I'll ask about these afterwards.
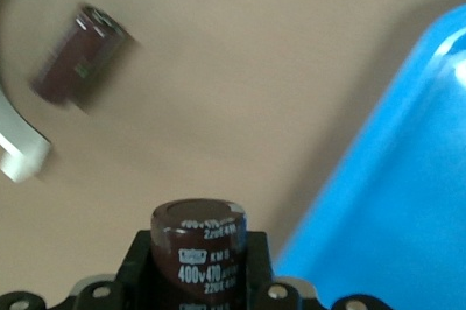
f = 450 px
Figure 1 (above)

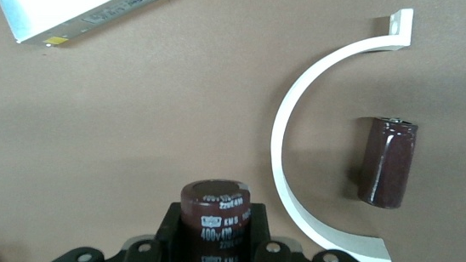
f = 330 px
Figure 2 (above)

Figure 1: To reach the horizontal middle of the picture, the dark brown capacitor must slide right.
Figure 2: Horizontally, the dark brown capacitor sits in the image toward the right.
